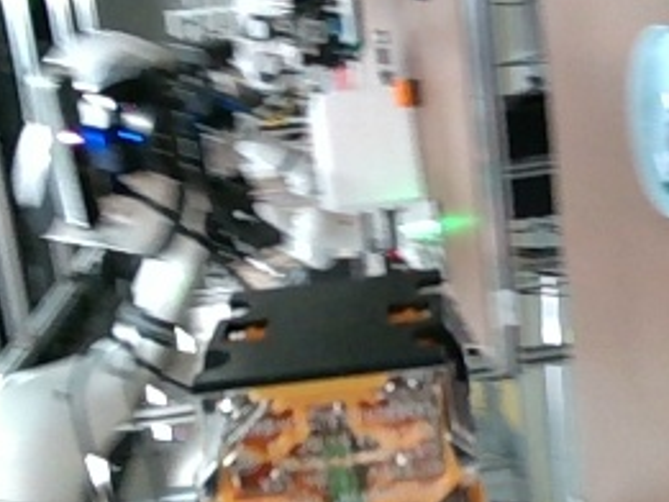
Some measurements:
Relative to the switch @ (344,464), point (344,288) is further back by 3 centimetres.
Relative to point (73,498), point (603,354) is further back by 53 centimetres.
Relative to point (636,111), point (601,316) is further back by 30 centimetres.
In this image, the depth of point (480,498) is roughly 14 centimetres.
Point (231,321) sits 16 centimetres from the camera.
